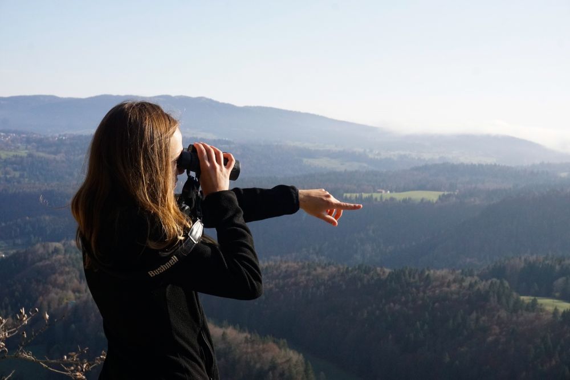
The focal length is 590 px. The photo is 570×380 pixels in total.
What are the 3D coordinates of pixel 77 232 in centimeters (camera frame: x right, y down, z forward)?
(-80, 16, 227)

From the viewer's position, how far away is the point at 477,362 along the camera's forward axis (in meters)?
46.0

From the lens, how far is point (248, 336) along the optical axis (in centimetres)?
4672

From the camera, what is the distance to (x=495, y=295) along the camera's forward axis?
174 feet

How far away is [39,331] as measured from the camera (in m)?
5.62

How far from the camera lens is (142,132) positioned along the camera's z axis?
2104mm

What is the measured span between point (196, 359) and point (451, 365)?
4886 cm

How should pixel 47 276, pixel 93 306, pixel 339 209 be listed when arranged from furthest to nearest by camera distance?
1. pixel 47 276
2. pixel 93 306
3. pixel 339 209

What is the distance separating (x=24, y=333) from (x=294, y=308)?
56.7m

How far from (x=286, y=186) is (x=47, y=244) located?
80.3 metres

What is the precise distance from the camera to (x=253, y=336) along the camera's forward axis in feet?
156

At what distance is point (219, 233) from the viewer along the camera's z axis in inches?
87.3

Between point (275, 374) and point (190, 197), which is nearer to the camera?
point (190, 197)

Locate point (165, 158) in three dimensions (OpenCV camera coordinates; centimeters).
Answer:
(-43, -11, 213)

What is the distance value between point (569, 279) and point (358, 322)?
904 inches

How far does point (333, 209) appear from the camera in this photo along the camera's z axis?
8.95 feet

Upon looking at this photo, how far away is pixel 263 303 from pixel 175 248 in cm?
6066

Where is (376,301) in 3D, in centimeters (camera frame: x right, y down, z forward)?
(905, 1105, 5838)

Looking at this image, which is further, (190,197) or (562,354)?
(562,354)

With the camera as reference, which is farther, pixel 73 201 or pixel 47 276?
pixel 47 276

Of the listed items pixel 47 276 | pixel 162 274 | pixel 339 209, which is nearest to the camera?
pixel 162 274

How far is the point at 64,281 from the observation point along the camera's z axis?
206 ft

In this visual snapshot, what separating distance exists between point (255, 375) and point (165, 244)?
43028 millimetres
